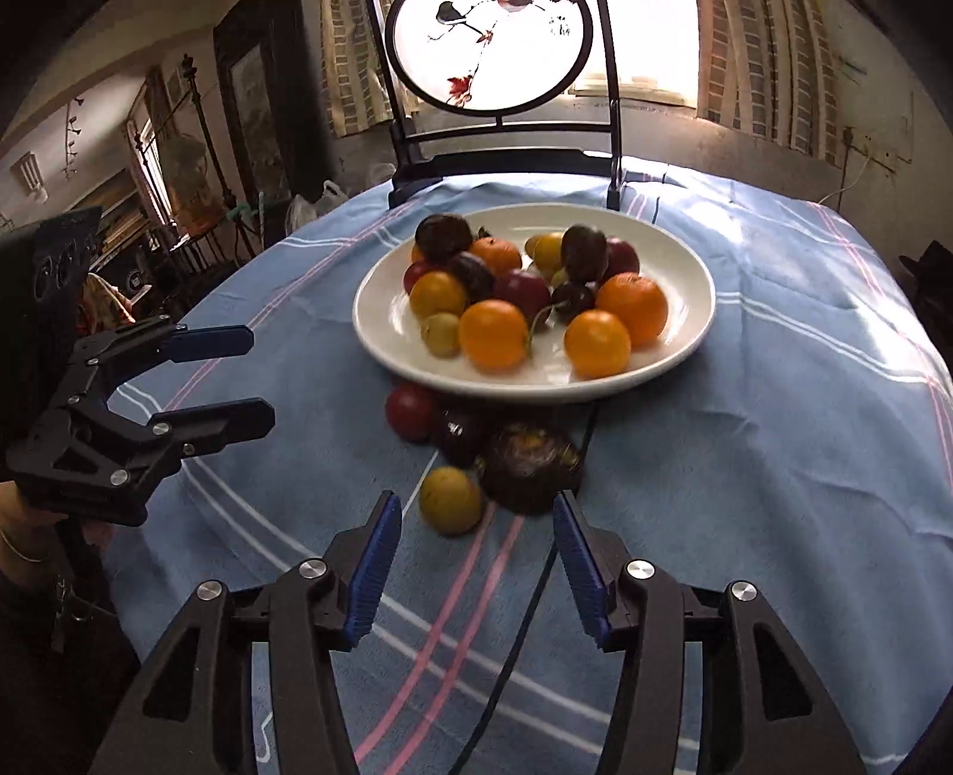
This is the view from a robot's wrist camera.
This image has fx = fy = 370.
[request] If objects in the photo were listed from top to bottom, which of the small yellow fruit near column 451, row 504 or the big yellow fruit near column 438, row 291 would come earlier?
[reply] the big yellow fruit
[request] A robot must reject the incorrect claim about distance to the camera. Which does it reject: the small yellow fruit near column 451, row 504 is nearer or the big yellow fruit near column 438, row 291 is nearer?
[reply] the big yellow fruit is nearer
